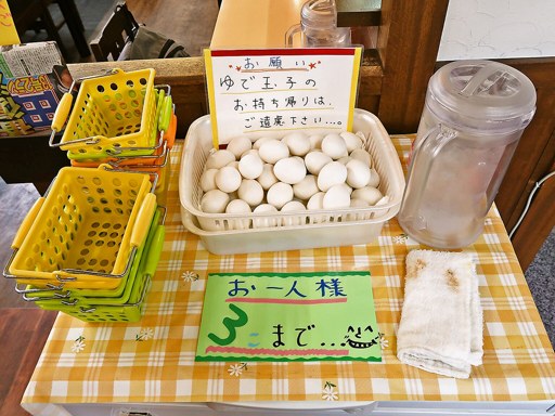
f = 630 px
Check if the white folded towel at (441, 314) is closer to camera than point (475, 36). (yes/no) Yes.
how far away is the small white container at (281, 221) from the camera in this shot 94.7 centimetres.
How far is the pile of boiled eggs at (291, 174) from me, looking through this camera? 97.9 centimetres.
Is the yellow plastic basket at (84, 230) nearer the camera than the green plastic basket at (103, 294) is? (yes/no) No.
What's the camera's distance to point (480, 244)? 99.4 centimetres.
Taking depth into account, what's the distance between the white folded towel at (441, 314) and the yellow plastic basket at (84, 230)? 55.6 centimetres.
